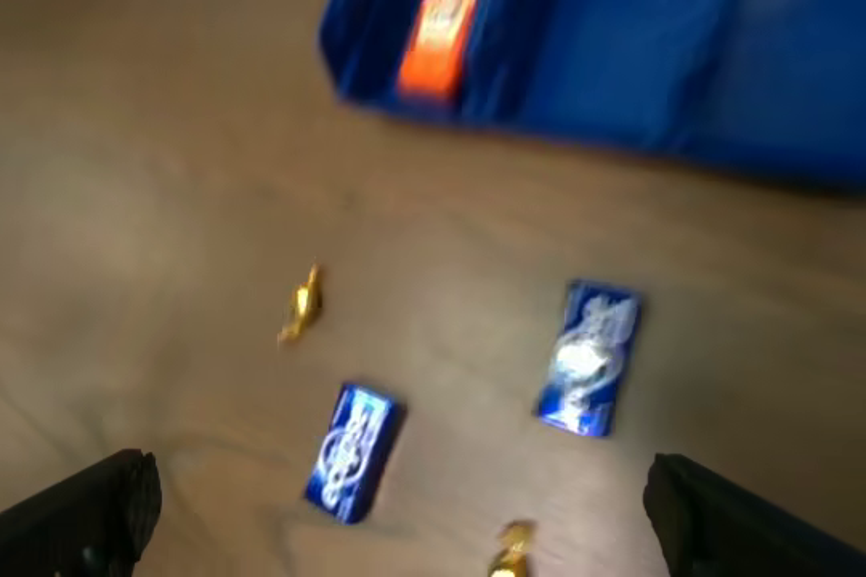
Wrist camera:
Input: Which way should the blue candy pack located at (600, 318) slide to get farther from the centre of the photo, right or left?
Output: Right
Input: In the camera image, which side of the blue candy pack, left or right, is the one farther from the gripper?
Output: Right
